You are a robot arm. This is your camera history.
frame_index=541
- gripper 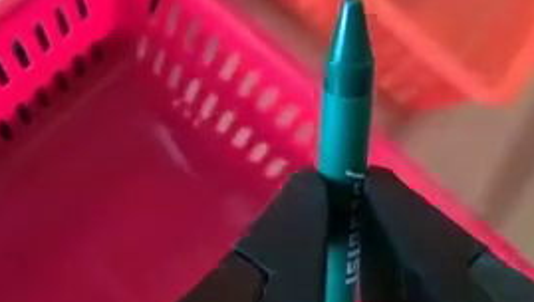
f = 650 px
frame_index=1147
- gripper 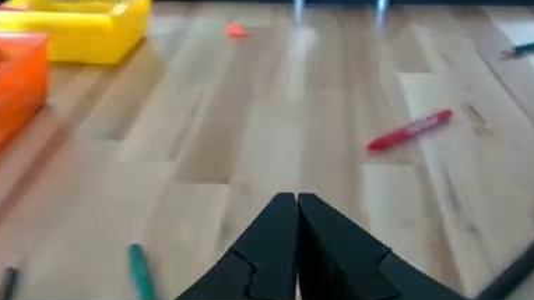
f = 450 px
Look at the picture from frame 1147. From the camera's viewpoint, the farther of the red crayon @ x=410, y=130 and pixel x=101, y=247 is the red crayon @ x=410, y=130.
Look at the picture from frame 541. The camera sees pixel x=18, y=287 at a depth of 0.179 m.
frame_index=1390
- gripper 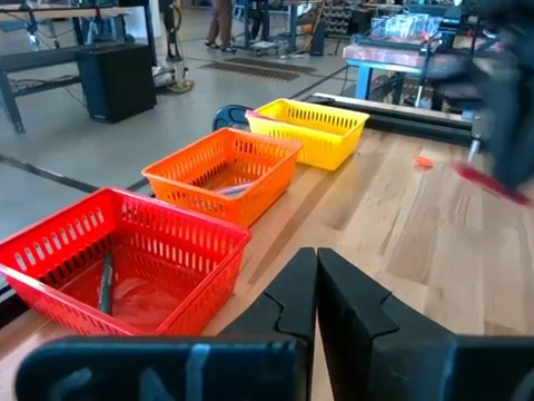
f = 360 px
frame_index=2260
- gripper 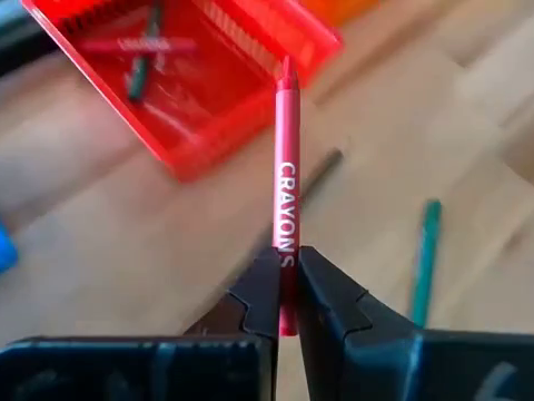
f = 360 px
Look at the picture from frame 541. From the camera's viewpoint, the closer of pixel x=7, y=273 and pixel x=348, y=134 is pixel x=348, y=134.
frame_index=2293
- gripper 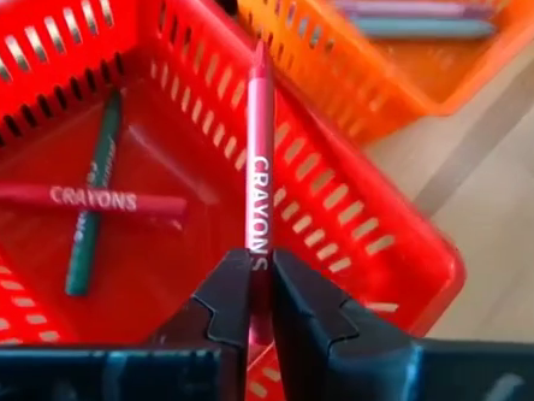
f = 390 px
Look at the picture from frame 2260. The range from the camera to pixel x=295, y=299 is 0.089 m.
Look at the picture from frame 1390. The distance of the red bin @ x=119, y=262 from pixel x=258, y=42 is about 5.604 m.
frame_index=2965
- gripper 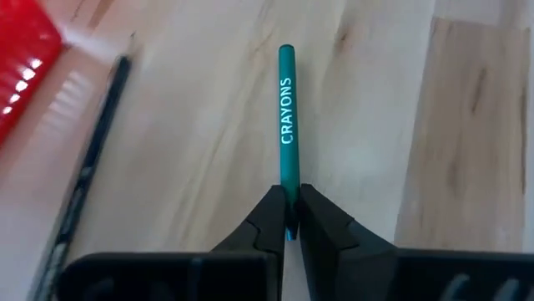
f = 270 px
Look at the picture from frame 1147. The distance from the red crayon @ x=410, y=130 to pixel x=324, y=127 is 0.064 m.
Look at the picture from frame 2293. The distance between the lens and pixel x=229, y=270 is 0.088 m.
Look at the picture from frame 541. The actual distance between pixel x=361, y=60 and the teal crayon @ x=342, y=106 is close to 0.007 m.
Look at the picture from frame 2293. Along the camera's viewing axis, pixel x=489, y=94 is 0.227 m out.
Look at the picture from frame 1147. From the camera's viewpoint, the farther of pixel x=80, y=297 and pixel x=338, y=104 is pixel x=338, y=104.
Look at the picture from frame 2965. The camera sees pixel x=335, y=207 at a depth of 0.084 m.
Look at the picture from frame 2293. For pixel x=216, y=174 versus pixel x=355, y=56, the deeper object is pixel x=216, y=174.
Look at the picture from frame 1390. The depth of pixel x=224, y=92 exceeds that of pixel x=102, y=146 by 1.195 m.
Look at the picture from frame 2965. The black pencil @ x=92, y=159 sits 0.126 m from the camera.
